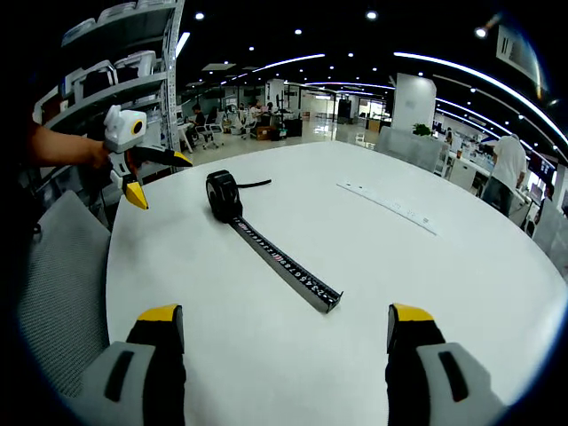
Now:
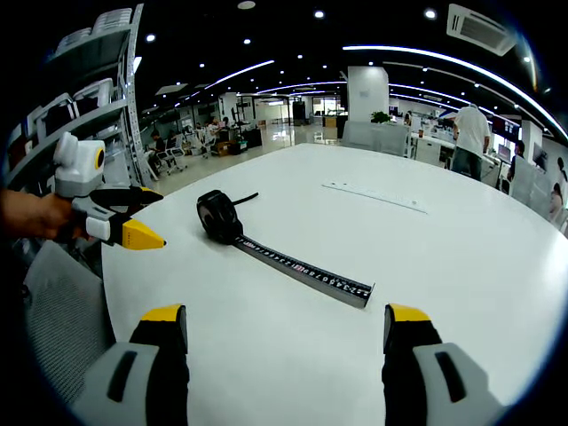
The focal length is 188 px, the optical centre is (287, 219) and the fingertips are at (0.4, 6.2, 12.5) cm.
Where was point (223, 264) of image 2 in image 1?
[215, 240]
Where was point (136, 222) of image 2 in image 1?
[136, 185]
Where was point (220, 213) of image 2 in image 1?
[222, 192]
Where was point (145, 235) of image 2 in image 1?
[136, 197]
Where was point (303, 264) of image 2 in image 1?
[284, 254]
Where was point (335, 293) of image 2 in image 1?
[303, 291]
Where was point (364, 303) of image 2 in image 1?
[326, 309]
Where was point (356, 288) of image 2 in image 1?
[323, 291]
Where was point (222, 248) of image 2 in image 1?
[219, 225]
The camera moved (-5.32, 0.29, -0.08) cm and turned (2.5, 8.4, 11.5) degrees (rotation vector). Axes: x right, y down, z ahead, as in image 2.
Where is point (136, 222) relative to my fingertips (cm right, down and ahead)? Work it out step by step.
Same point in image 1: (136, 185)
Lens distortion: too large to triangulate
Depth by eye ≈ 14.6 cm
Right of the camera ≈ -15.4 cm
Down from the camera ≈ 0.3 cm
Offset = (right, down, depth) - fingertips = (-15.4, 0.3, 14.6) - (0.4, 6.2, 12.5) = (-15.8, -5.9, 2.1) cm
Would the fingertips close on that exact spot? no
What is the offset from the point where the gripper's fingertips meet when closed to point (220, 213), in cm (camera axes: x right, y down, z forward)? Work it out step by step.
Same point in image 1: (222, 192)
Lens distortion: small
With the camera's turn undone = (222, 192) rotated by (-2.5, -8.4, -11.5) degrees = (186, 216)
Parallax in x = 186 - 220 = -34 px
Pixels from centre = 186 - 287 = -101 px
Depth = (focal length × move right - pixels from centre × move ahead) / parallax = (188 × (-5.32) - (-101) × (-0.08)) / (-34) = (-1000.16 - 8.08) / (-34) = -1008.24 / (-34) = 29.7 cm
Right of the camera ≈ -11.0 cm
Down from the camera ≈ -1.0 cm
Offset = (right, down, depth) - fingertips = (-11.0, -1.0, 29.7) - (0.4, 6.2, 12.5) = (-11.4, -7.2, 17.2) cm
Would the fingertips close on that exact spot? no
